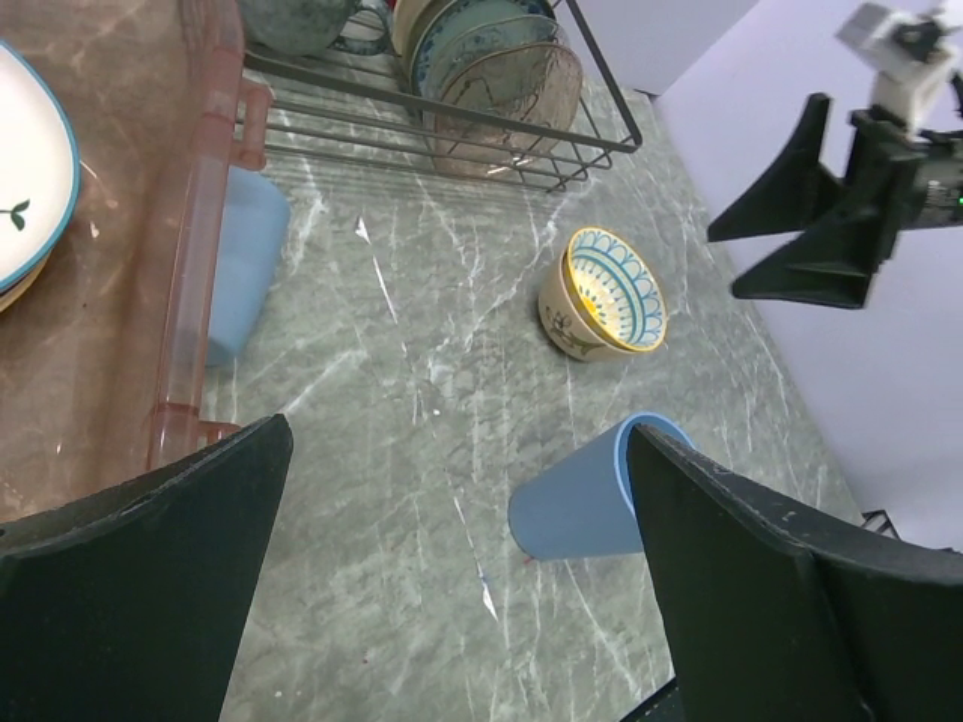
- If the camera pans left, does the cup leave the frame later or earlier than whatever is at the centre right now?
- Later.
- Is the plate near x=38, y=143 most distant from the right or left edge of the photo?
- Right.
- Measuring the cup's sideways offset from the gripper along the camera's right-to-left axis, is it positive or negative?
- Positive.
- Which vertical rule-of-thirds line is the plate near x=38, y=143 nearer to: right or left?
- Left.
